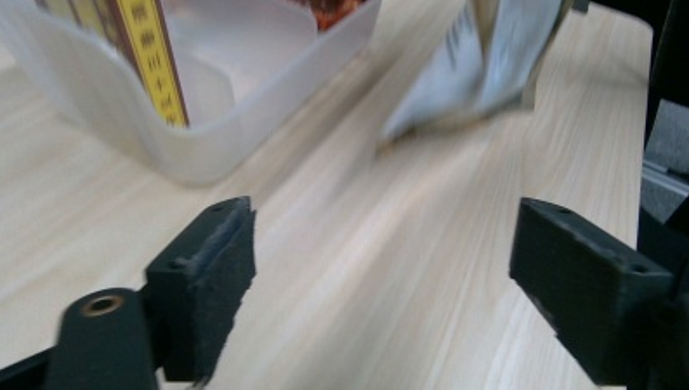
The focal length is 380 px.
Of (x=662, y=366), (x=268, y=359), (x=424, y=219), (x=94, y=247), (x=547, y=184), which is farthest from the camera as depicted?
(x=547, y=184)

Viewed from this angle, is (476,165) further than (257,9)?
No

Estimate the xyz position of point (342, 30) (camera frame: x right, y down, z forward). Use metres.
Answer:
(-0.001, -0.109, 0.248)

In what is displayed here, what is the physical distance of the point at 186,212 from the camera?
0.203 meters

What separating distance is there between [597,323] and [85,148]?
10.14 inches

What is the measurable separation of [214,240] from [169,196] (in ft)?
0.490

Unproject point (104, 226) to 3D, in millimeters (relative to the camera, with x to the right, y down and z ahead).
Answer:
(-123, 16, 193)

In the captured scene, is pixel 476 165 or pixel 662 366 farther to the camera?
pixel 476 165

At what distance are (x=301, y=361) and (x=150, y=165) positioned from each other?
13.8 cm

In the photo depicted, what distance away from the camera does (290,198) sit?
0.217 m

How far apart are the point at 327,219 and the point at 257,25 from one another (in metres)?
0.198

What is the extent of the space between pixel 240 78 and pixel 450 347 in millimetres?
227

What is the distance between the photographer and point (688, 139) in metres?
1.417

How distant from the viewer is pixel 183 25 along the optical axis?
0.306 m

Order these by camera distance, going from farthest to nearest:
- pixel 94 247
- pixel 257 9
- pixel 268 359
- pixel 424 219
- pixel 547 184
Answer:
pixel 257 9
pixel 547 184
pixel 424 219
pixel 94 247
pixel 268 359

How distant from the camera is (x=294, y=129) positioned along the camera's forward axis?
0.831 ft

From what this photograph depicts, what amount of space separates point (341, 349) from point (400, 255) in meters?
0.059

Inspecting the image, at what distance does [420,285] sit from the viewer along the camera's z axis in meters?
0.193

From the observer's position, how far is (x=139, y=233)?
0.632 ft

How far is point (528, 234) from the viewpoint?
91 mm

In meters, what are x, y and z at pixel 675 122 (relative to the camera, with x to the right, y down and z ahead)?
(1.326, -0.291, 1.475)

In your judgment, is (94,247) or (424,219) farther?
(424,219)

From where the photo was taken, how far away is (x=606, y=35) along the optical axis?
1.318 feet
